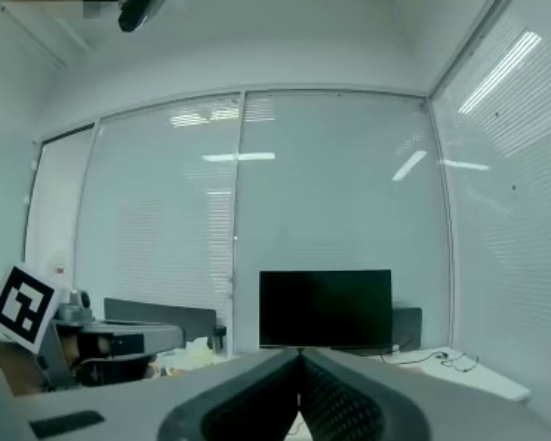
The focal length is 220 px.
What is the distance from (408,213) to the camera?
114.5cm

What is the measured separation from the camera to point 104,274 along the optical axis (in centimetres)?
131.8

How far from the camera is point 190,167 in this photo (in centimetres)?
137.4

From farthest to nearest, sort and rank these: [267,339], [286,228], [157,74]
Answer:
[157,74] → [286,228] → [267,339]

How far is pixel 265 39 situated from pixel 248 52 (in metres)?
0.192

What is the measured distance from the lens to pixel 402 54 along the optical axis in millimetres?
1376

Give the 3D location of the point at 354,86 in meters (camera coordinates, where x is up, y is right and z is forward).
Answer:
(0.902, 0.504, 1.335)

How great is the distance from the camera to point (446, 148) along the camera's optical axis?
3.685ft

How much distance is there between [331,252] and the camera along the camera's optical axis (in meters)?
1.161

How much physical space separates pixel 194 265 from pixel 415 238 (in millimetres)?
1262

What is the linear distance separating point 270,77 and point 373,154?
2.909 ft

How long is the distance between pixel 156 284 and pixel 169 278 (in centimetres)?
10.4

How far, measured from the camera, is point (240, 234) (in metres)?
1.246

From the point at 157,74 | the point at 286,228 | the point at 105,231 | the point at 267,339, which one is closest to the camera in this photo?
the point at 267,339

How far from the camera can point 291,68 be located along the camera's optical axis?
4.734 ft

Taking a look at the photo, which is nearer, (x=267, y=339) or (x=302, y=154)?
(x=267, y=339)

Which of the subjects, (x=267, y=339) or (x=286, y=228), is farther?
(x=286, y=228)

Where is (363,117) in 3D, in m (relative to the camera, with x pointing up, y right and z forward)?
(0.662, 0.542, 1.303)

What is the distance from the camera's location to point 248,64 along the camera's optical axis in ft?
4.912

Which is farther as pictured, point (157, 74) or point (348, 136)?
point (157, 74)

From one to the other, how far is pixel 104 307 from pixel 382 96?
7.553 ft

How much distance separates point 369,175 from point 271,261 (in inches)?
29.18

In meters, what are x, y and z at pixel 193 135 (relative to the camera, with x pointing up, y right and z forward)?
(0.564, -0.543, 1.424)
